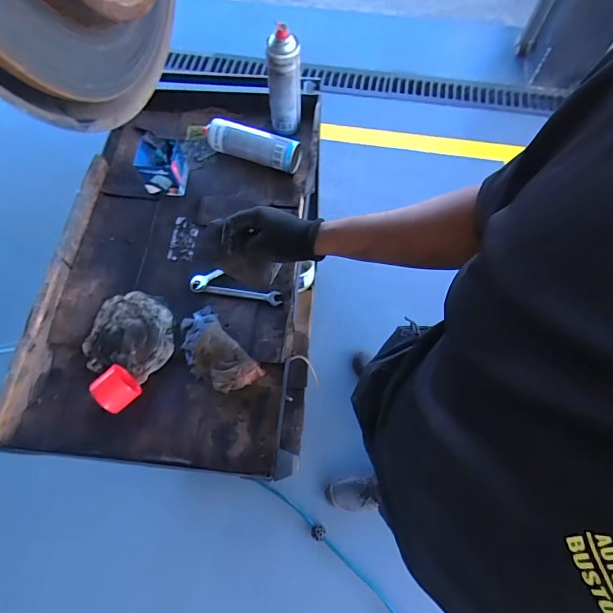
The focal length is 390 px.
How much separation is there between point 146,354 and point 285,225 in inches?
14.14

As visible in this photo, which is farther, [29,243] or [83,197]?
[29,243]

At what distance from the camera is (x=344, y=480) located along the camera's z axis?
1.29 meters

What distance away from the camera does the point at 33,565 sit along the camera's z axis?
143.8 cm

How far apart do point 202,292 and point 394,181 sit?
4.586 feet

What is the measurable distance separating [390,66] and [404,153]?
1.00 metres

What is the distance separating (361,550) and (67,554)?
106.0cm

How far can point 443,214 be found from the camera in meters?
0.48

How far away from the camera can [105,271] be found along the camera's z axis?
0.76m

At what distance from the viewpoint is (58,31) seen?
0.23 metres

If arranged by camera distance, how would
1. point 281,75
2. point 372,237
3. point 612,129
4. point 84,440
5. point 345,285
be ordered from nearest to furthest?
point 612,129 < point 372,237 < point 84,440 < point 281,75 < point 345,285

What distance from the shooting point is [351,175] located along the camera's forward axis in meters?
1.85

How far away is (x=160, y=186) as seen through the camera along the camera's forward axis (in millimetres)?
807

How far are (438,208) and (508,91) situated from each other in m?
1.84

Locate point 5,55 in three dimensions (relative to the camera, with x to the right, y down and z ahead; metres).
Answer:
(-0.153, -0.127, 0.199)

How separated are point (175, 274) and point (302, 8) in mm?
2057

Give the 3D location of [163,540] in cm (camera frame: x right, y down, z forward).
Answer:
(-53.5, 87.7, 147.1)

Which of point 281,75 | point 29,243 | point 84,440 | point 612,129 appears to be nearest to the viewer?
point 612,129

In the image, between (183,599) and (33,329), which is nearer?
(33,329)

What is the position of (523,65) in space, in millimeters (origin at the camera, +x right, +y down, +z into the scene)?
(1014, -1125, 1830)

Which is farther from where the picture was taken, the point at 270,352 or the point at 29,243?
the point at 29,243

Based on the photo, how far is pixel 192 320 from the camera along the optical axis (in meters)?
0.70

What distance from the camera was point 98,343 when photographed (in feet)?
2.31
